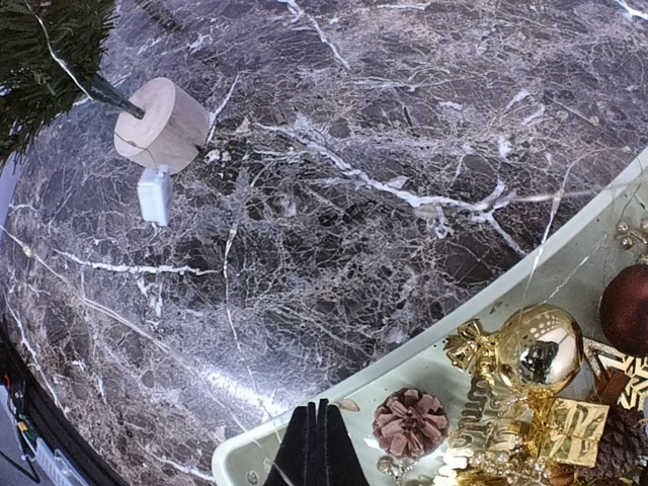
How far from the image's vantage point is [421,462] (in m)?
0.170

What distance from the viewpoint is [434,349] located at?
0.186 metres

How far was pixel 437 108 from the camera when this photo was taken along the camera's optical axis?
0.706 ft

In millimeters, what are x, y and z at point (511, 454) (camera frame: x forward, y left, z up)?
(142, -106, -113)

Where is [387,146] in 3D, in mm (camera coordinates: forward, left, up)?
(223, -49, 65)

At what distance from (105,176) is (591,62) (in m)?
0.472

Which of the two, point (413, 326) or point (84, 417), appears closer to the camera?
point (413, 326)

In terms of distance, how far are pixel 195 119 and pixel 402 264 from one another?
20.5cm

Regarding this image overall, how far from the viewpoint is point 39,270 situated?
36.6 centimetres

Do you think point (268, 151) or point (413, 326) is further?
point (268, 151)

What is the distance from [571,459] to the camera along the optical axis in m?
0.111

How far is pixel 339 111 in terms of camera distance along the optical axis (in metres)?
0.242

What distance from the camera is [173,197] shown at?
285mm

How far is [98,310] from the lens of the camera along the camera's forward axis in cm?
30.1

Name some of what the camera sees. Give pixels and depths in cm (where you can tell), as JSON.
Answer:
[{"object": "pine cone", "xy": [410, 420], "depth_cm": 15.3}, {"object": "basket", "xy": [456, 323], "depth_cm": 11.3}, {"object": "pot", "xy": [162, 124], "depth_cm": 24.4}, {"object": "gold ball", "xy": [538, 344], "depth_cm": 13.4}, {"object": "small white box", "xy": [155, 194]}]

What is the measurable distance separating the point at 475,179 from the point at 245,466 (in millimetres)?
207

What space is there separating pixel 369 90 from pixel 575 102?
0.500 feet

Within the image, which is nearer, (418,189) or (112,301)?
(418,189)
